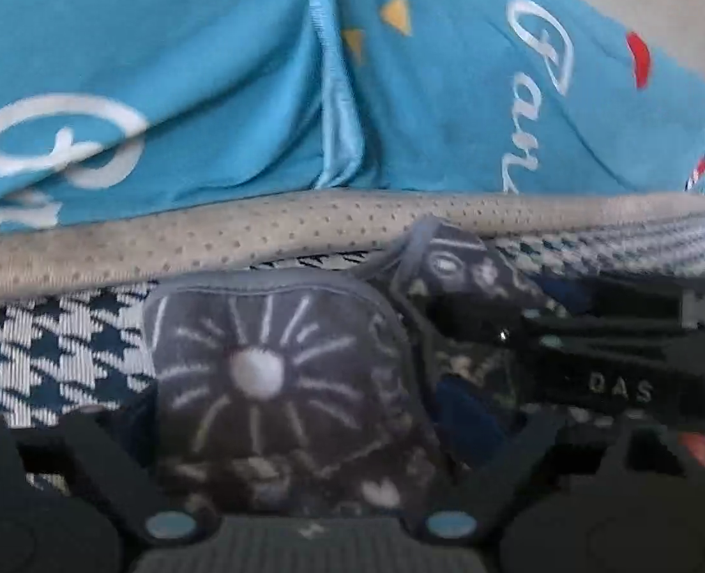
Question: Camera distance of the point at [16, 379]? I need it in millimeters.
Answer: 137 mm

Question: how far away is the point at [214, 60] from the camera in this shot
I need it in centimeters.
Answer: 19 cm

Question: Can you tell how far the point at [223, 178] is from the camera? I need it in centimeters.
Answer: 21 cm

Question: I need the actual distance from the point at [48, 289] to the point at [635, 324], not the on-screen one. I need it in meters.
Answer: 0.22 m

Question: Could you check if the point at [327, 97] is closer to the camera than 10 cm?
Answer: no

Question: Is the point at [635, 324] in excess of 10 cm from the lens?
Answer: yes

